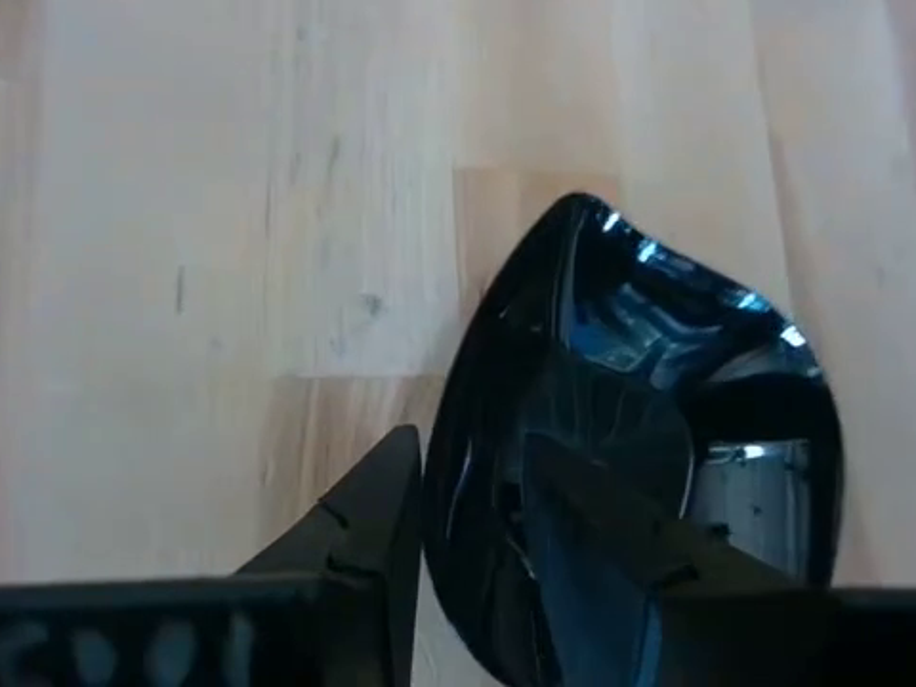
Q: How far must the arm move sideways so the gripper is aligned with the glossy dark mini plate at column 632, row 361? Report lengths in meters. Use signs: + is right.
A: +0.033
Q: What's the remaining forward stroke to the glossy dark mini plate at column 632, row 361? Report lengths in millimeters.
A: 23
